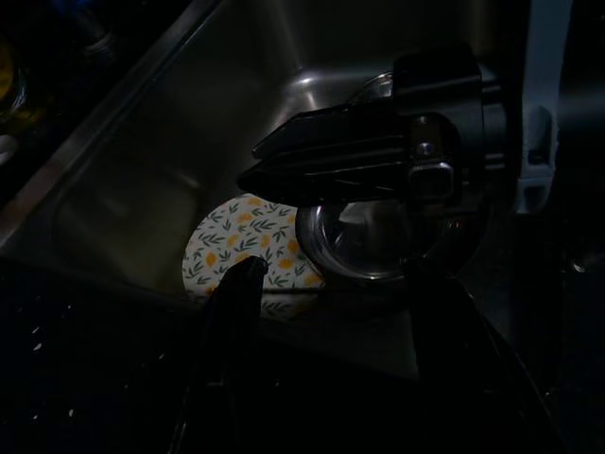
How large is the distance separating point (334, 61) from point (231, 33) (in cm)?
16.0

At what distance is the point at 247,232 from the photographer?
46.3cm

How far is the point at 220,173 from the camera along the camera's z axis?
0.518 meters

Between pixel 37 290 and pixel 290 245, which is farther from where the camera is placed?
pixel 290 245

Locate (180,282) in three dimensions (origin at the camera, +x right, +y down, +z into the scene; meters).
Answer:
(-0.147, 0.068, 0.441)

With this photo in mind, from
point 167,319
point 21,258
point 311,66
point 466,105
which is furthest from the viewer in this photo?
point 311,66

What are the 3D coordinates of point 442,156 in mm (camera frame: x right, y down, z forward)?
(42, -21, 121)

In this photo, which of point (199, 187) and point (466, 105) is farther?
point (199, 187)

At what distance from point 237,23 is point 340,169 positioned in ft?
1.501

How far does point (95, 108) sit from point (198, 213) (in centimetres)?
16.5

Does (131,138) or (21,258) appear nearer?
(21,258)

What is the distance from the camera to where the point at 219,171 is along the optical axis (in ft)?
1.697

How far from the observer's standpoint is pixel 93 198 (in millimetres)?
354

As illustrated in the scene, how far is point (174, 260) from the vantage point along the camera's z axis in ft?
1.462

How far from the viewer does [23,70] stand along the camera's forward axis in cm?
37.0

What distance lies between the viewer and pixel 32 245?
29.7cm

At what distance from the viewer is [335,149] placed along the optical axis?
0.146 m

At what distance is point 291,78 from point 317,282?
0.340 m

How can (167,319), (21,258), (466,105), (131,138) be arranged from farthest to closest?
(131,138), (21,258), (167,319), (466,105)

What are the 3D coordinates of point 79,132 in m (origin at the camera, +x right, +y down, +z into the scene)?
(-0.219, -0.087, 0.367)

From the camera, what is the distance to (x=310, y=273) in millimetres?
414

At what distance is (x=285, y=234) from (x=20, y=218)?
0.253 meters

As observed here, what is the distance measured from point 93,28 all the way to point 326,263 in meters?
0.349
